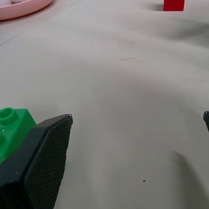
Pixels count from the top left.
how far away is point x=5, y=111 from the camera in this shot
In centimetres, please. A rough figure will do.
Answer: Somewhere near 12 centimetres.
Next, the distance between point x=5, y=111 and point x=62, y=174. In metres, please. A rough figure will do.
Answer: ~0.06 metres
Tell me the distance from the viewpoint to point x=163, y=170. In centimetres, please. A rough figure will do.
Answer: The depth is 11 centimetres.
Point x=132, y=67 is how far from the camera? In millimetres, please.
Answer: Somewhere near 195 millimetres.
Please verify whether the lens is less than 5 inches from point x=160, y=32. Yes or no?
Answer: no
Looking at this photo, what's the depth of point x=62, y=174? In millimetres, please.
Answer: Its depth is about 87 millimetres.
